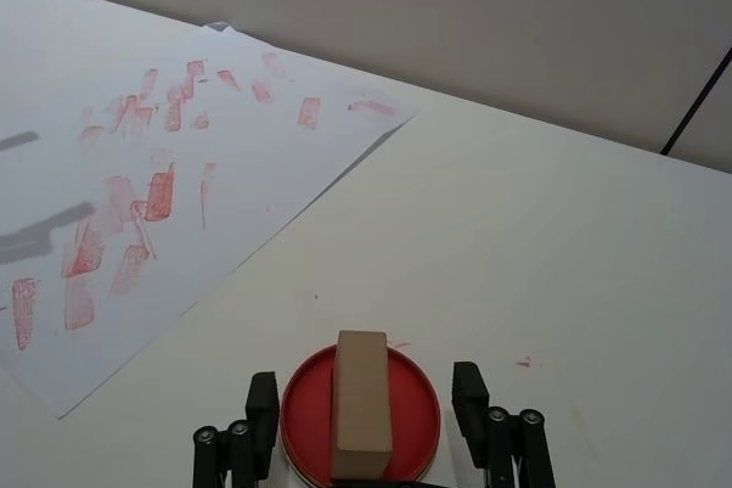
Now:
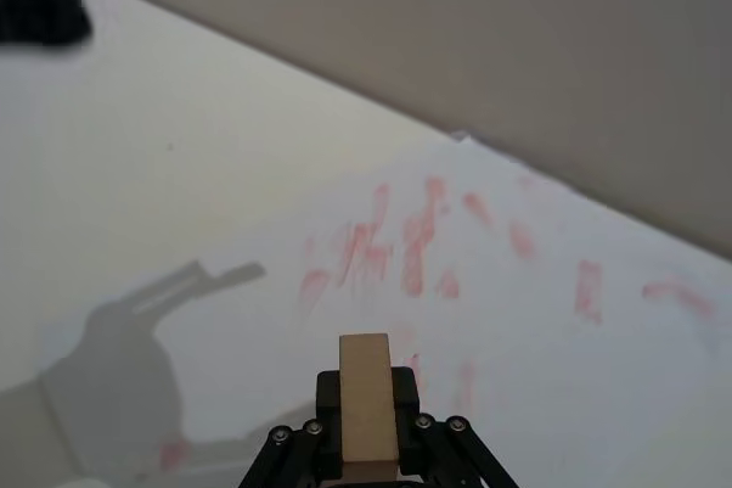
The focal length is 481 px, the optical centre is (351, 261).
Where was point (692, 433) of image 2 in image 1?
[370, 180]
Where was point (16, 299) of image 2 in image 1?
out of view
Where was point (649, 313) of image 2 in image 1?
[352, 121]
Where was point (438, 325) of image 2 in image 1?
[191, 146]
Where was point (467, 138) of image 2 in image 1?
[228, 28]
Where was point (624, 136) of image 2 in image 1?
[326, 3]
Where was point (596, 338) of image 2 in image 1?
[311, 139]
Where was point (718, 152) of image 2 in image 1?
[382, 2]
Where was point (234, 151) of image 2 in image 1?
[17, 58]
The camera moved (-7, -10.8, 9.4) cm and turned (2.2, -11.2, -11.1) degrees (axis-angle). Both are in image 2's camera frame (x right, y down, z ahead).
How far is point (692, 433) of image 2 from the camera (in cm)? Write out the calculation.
Match in image 1: (370, 180)
Lens distortion: small
With the camera's turn undone = (370, 180) rotated by (-2.2, 11.2, 11.1) degrees = (479, 211)
Parallax in y = 211 - 433 = -222 px
Pixels from centre = 211 - 261 = -50 px
Depth = (focal length · move down - pixels from centre · move ahead) / parallax = (481 · (-10.8) - (-50) · 9.4) / (-222) = (-5194.8 - (-470)) / (-222) = -4724.8 / (-222) = 21.3 cm
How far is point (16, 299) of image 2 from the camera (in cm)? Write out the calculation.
Match in image 1: out of view, so can't triangulate
Depth by eye ≈ 22.9 cm
